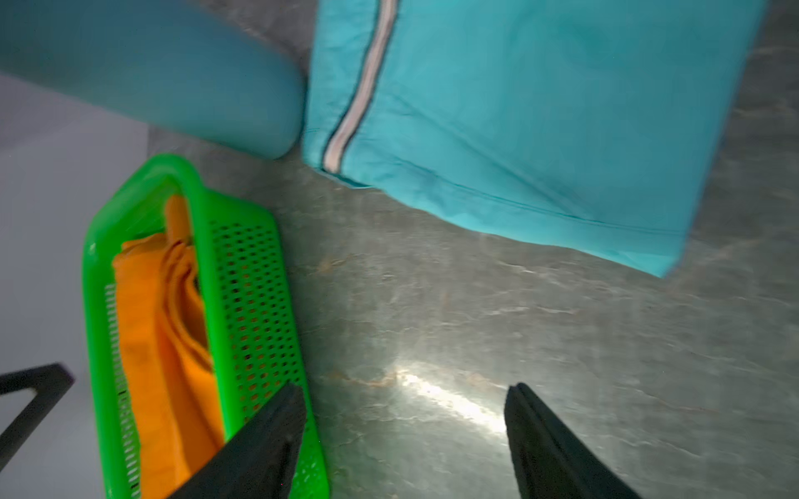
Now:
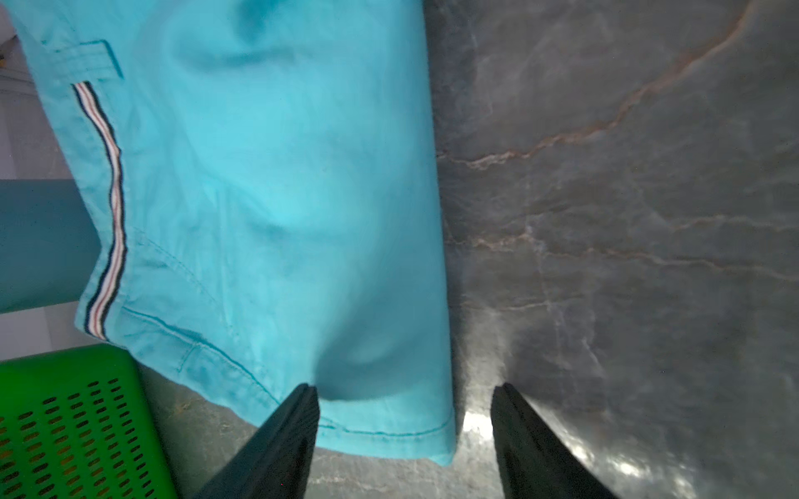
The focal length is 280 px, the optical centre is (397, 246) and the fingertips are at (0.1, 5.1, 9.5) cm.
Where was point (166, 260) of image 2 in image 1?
[414, 110]
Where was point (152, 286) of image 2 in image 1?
[392, 129]
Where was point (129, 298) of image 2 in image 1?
[368, 136]
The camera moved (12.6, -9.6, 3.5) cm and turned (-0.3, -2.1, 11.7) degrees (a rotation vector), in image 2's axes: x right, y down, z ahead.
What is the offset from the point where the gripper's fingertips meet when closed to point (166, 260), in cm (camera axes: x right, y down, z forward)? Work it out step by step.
Same point in image 1: (414, 110)
Lens distortion: small
Without the rotation = (414, 110) rotated by (0.3, 2.1, -11.7) degrees = (396, 106)
Shift in x = 396 - 166 = 230 px
Pixels from centre = 396 - 397 = -1 px
Depth = (focal length * move right - pixels from centre * move ahead) / shift = (280 * 12.6 - (-1) * 3.5) / 230 = (3528 - (-3.5)) / 230 = 3531.5 / 230 = 15.4 cm
Right of the camera = (x - centre x) * depth / focal length = (166 - 397) * 15.4 / 280 = -12.7 cm
Down from the camera = (y - centre y) * depth / focal length = (260 - 246) * 15.4 / 280 = 0.8 cm
From the fingertips = (right, down, depth) - fingertips = (-12.7, 0.8, 15.4) - (0.1, 5.1, 9.5) = (-12.8, -4.3, 5.9) cm
Between the fingers? no
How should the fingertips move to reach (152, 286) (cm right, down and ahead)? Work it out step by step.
Same point in image 1: (392, 129)
Lens distortion: small
Without the rotation = (392, 129) rotated by (0.3, 2.1, -11.7) degrees = (378, 130)
Shift in x = 378 - 152 = 226 px
Pixels from centre = 378 - 397 = -19 px
Depth = (focal length * move right - pixels from centre * move ahead) / shift = (280 * 12.6 - (-19) * 3.5) / 226 = (3528 - (-66.5)) / 226 = 3594.5 / 226 = 15.9 cm
Right of the camera: about -14.0 cm
Down from the camera: about 2.1 cm
From the fingertips = (right, down, depth) - fingertips = (-14.0, 2.1, 15.9) - (0.1, 5.1, 9.5) = (-14.1, -3.0, 6.4) cm
Between the fingers? no
